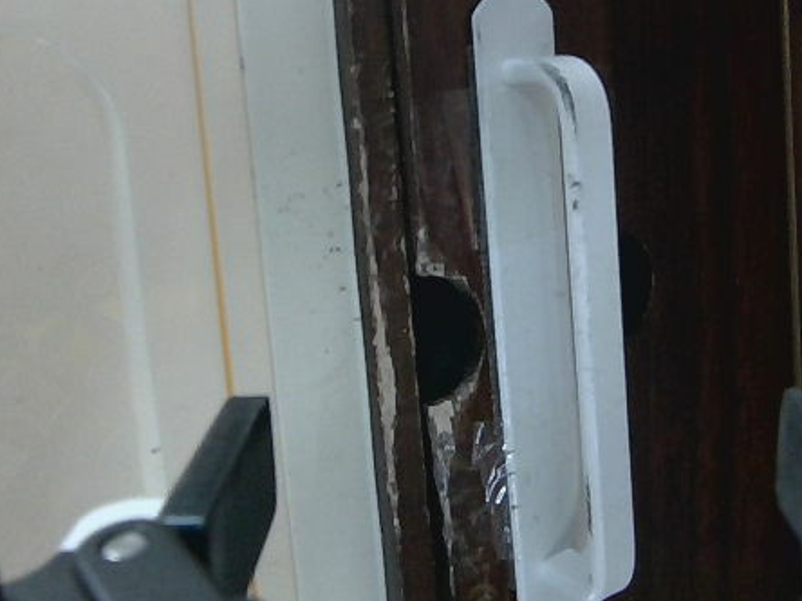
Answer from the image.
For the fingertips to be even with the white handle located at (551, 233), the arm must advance 102 millimeters.
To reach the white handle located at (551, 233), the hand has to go right.
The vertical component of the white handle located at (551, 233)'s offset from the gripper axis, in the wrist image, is 6 millimeters up.
